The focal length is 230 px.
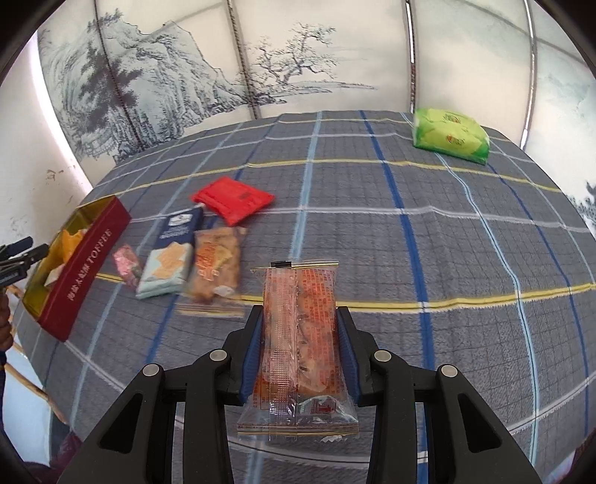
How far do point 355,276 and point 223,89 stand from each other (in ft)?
2.358

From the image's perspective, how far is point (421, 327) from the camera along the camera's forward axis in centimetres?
13.8

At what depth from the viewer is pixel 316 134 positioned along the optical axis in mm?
384

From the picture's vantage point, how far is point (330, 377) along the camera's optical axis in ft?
0.310

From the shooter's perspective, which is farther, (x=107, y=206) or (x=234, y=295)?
(x=107, y=206)

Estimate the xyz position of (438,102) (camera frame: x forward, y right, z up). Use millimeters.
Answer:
(478, 416, 448)

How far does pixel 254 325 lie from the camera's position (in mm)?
97

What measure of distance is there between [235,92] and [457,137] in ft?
2.085

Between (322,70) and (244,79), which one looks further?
(244,79)

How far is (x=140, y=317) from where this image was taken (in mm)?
176

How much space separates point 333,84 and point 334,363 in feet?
2.265

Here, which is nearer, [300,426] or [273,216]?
[300,426]

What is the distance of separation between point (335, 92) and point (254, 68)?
10.02 inches

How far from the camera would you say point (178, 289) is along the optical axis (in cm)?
18.5

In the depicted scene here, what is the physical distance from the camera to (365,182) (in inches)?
10.13

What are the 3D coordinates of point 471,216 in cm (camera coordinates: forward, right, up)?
(19.9, 19.1, 4.0)

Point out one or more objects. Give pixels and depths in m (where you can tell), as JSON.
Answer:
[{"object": "peanut bag", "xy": [218, 263], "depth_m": 0.178}, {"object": "clear orange-red snack pack", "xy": [299, 335]}, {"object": "navy-and-white pack", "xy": [173, 252], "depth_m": 0.204}, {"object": "pink candy", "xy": [127, 264], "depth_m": 0.185}, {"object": "green pack", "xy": [450, 136], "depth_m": 0.265}, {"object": "red packet", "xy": [232, 200], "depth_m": 0.250}]

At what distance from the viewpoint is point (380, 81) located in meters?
0.489
